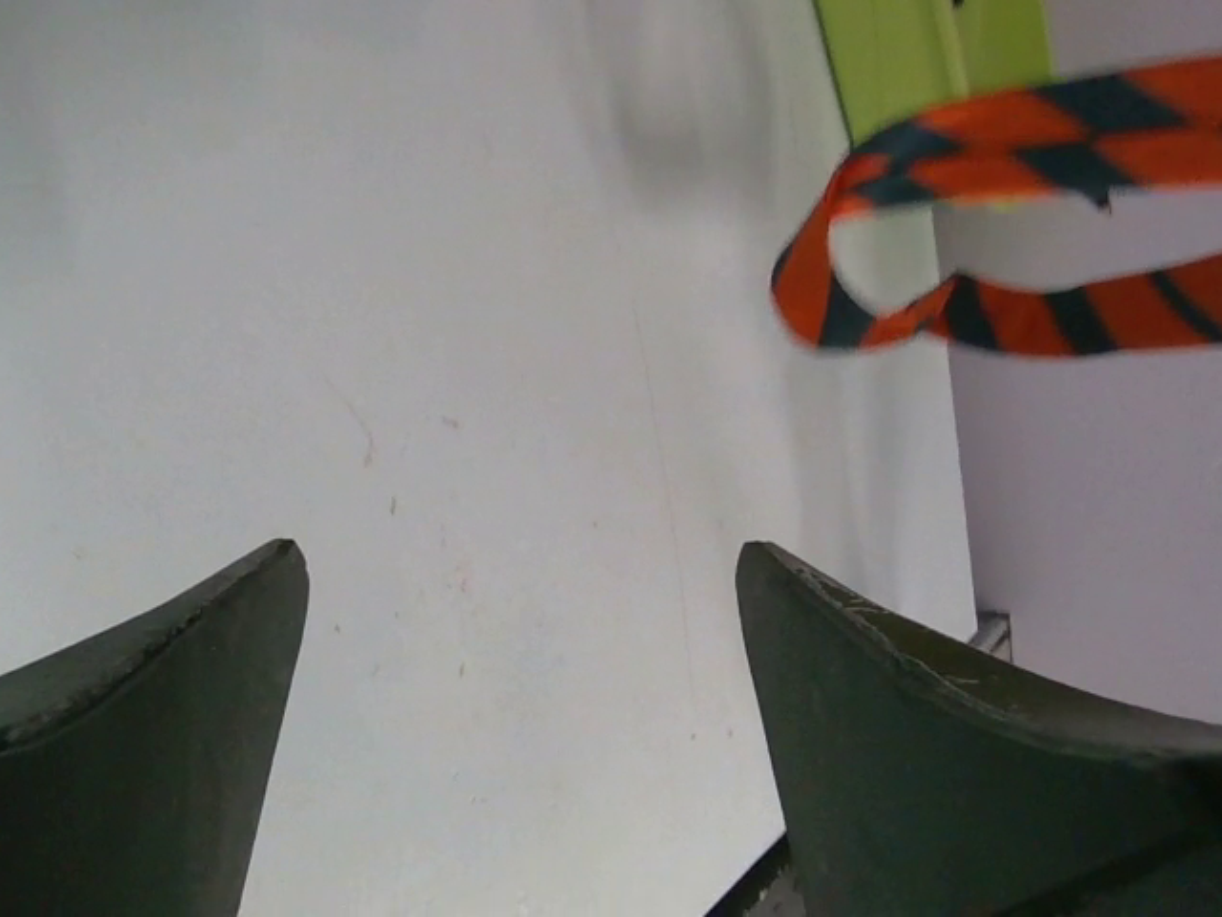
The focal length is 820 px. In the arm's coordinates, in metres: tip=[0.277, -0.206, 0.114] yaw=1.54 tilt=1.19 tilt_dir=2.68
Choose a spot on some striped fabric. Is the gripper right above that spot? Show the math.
Striped fabric: at (1209, 119)
Where the gripper would land: (234, 558)
Error right in the image: about 0.239 m
Error up in the image: about 0.143 m
Image right, in the arm's axes = (cos(yaw), sin(yaw)) = (cos(1.54), sin(1.54)) = (0.031, 1.000)
Image up, in the arm's axes = (-sin(yaw), cos(yaw)) = (-1.000, 0.031)
Move = error right * image right + error up * image up = 0.239 * (0.031, 1.000) + 0.143 * (-1.000, 0.031) = (-0.136, 0.243) m
Target = tip + move = (0.277, -0.206) + (-0.136, 0.243) = (0.141, 0.037) m
Distance to move = sqrt((-0.136)^2 + 0.243^2) = 0.278 m
Lined up (within 0.02 m)? 0.278 >= 0.02, so no
